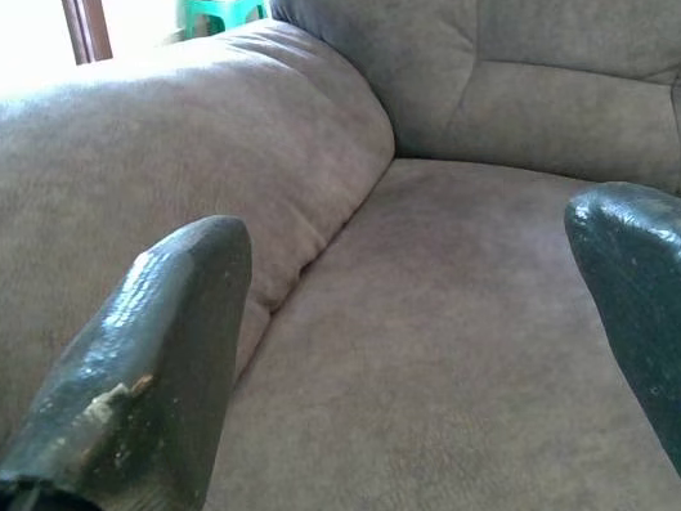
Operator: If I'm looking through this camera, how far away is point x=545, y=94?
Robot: 57.2 cm
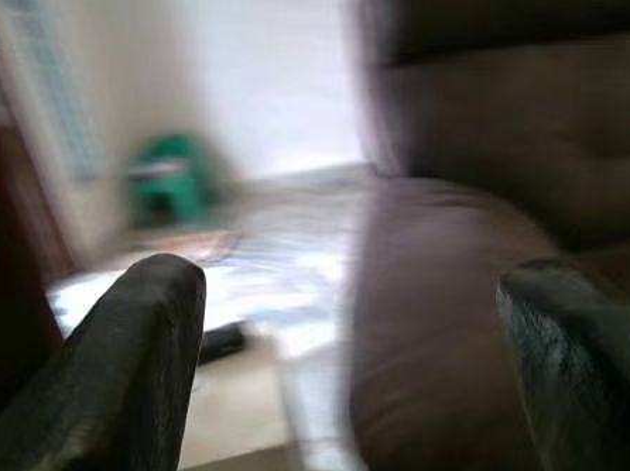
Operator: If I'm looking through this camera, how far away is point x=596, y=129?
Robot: 79.5 cm
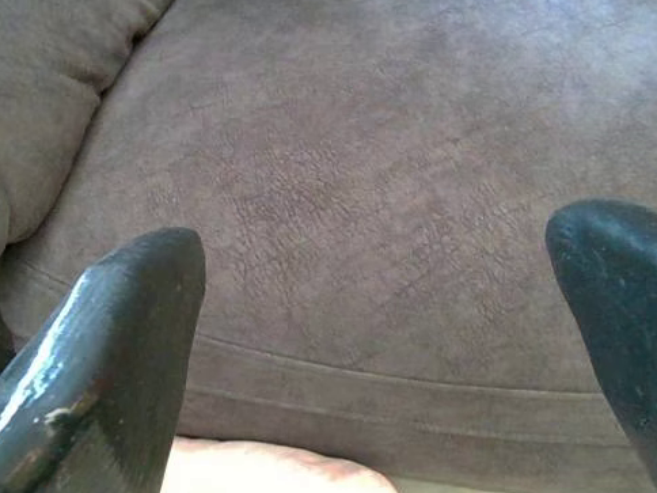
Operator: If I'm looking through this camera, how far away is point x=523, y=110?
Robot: 30.1 cm
